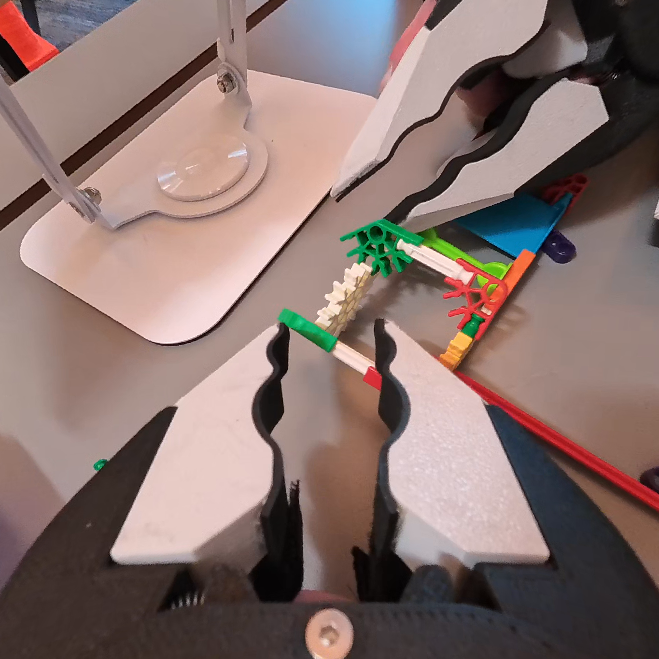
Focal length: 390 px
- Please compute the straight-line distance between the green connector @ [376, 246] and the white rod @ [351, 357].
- roughly 5.1 centimetres
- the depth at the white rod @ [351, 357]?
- roughly 15.4 centimetres
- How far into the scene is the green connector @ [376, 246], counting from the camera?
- roughly 17.1 centimetres
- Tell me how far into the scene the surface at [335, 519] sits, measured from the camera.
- roughly 14.7 centimetres
